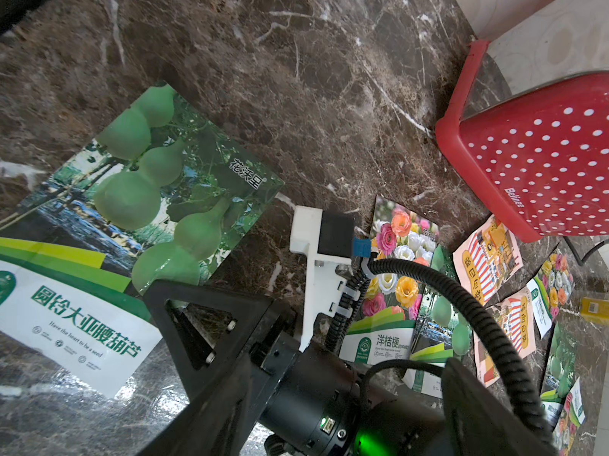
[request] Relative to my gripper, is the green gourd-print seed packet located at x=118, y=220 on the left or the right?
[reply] left
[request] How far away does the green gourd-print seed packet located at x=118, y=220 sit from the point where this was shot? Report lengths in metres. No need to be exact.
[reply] 0.18
